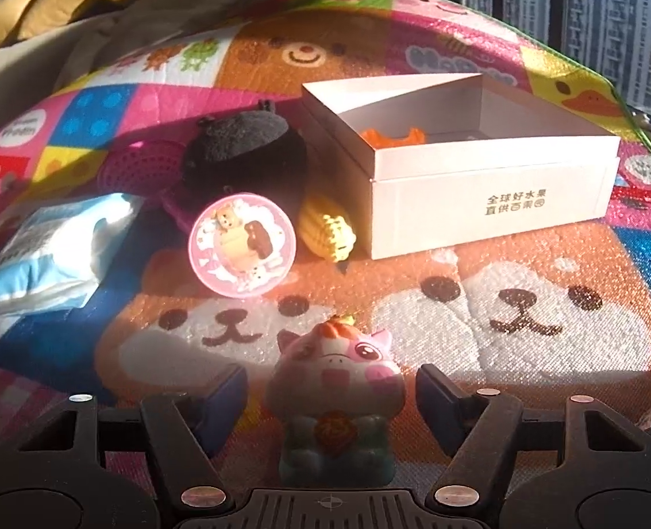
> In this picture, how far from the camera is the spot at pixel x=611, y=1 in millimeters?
1743 mm from the camera.
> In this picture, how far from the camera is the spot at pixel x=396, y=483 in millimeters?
139 mm from the camera.
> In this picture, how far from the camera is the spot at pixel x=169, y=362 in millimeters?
192 mm from the camera.
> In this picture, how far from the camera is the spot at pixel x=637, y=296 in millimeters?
210 mm from the camera.
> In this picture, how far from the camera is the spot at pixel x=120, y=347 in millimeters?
200 mm from the camera.
